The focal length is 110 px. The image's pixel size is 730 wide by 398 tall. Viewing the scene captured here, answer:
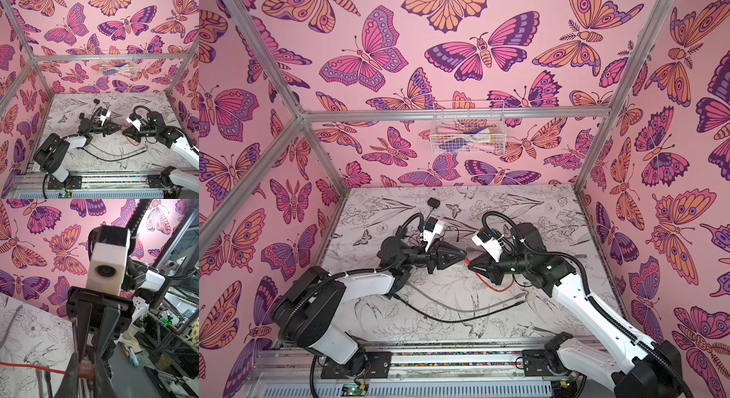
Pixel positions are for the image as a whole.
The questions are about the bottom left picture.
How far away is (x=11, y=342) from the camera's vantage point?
342 millimetres

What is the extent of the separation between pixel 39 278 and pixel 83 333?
1.874ft

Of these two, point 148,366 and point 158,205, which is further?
point 148,366

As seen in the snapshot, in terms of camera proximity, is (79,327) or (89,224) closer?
(79,327)

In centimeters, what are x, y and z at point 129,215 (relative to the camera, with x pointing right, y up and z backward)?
(15.3, 41.2, -61.0)

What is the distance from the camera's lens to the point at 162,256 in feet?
2.40

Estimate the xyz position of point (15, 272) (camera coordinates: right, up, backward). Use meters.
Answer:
(-0.449, 0.129, -0.542)

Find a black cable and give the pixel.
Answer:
[48, 375]

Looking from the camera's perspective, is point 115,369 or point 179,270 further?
point 179,270

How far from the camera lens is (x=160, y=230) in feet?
2.27

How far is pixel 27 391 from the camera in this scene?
0.884 ft

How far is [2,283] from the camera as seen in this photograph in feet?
1.77

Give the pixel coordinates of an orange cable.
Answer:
(9, 365)

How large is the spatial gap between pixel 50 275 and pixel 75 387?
0.62 metres

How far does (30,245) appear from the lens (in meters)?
0.52

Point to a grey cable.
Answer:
(5, 335)

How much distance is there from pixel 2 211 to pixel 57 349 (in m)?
0.62

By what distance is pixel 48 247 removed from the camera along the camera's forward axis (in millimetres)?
546

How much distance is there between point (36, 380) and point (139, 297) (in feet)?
1.46

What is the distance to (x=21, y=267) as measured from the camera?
541mm
